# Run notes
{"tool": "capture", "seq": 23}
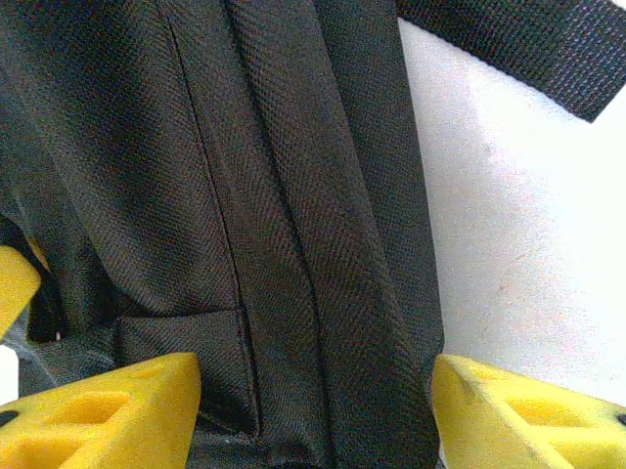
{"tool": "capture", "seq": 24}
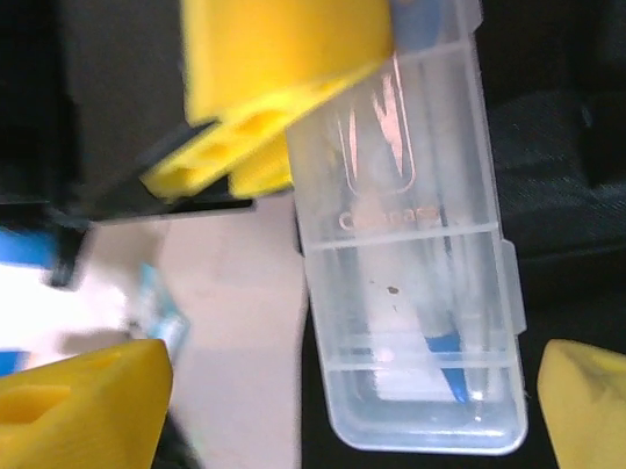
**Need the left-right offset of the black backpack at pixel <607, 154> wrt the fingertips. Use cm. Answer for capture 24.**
right: 8.8 cm

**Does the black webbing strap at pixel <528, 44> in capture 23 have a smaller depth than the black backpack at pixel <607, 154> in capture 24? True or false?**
true

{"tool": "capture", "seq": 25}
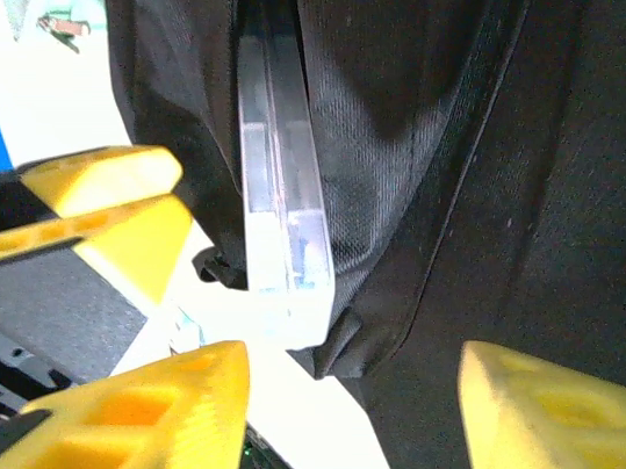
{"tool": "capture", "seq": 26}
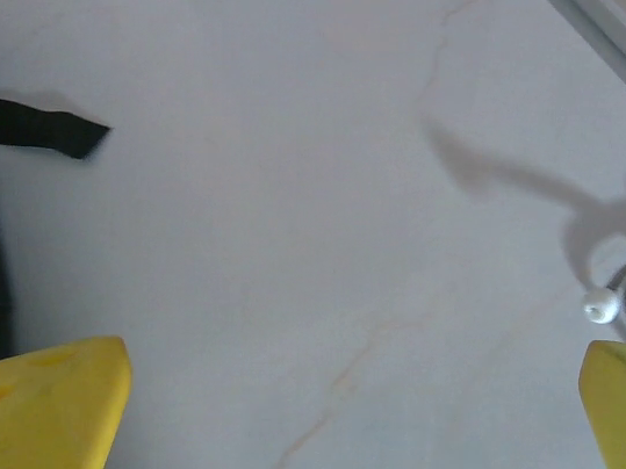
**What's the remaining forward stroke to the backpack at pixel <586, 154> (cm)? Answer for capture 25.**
approx. 2.2 cm

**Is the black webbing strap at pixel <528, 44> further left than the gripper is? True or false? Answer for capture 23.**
false

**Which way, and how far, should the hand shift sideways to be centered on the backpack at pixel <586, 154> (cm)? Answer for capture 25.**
right: 4.9 cm

